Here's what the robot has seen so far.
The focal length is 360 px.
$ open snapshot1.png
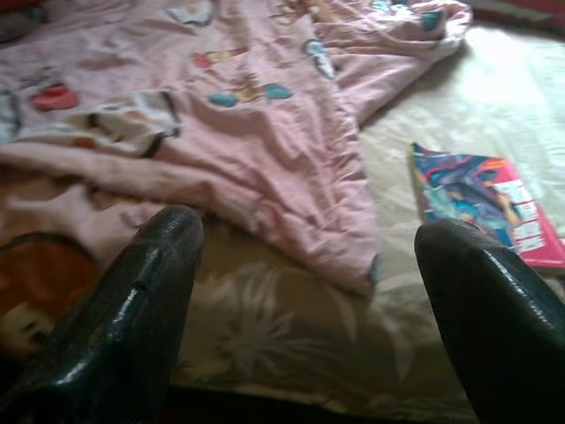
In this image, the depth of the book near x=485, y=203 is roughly 44 cm.
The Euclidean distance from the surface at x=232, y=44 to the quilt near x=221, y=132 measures 36 cm.
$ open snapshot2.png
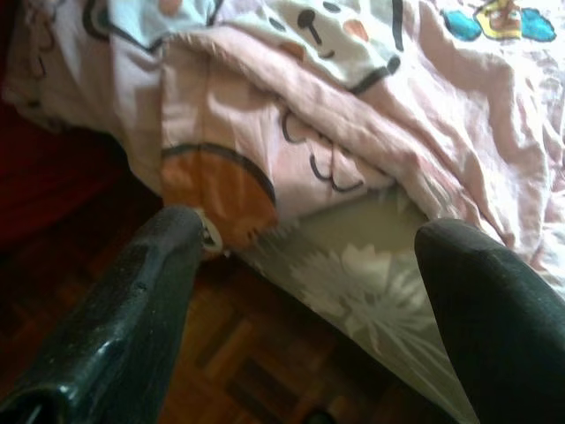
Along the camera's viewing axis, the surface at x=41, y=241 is 82 cm out.
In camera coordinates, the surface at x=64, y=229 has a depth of 83 cm.
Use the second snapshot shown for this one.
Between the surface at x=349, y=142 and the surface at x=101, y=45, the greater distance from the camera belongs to the surface at x=101, y=45.
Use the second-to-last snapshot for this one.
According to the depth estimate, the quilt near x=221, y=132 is 45 cm from the camera.
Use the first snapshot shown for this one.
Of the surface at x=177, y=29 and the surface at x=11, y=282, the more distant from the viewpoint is the surface at x=177, y=29.
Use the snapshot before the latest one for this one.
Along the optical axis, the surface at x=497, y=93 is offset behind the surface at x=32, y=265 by 38 cm.
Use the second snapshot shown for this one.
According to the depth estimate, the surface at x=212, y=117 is 33 cm from the camera.
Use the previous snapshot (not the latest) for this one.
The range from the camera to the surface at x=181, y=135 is 42 cm.
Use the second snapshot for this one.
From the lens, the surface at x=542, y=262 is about 31 cm away.
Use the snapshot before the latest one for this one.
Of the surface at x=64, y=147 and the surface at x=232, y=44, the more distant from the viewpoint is the surface at x=232, y=44.
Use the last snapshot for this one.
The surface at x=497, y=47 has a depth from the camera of 35 cm.
